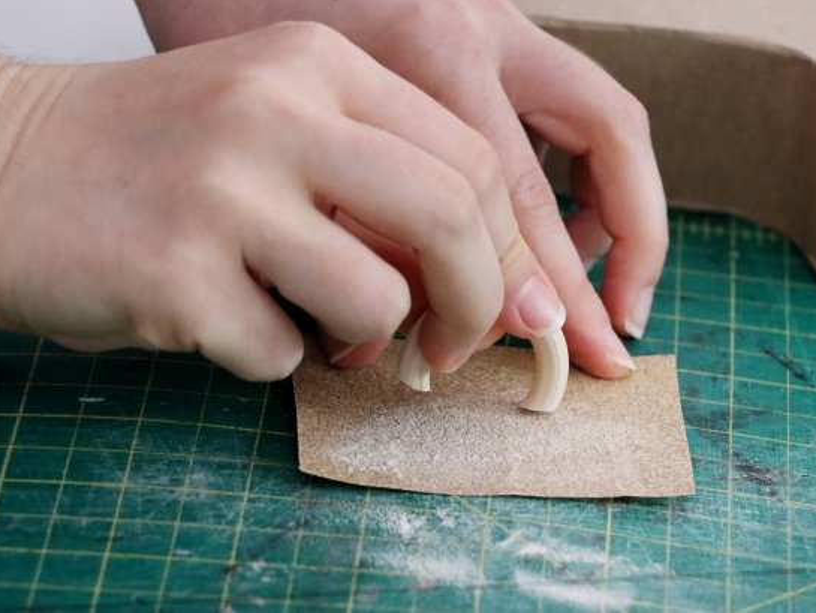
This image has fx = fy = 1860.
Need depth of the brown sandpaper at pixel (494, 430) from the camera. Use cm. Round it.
approximately 40 centimetres
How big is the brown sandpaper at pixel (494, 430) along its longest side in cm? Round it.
approximately 8 centimetres
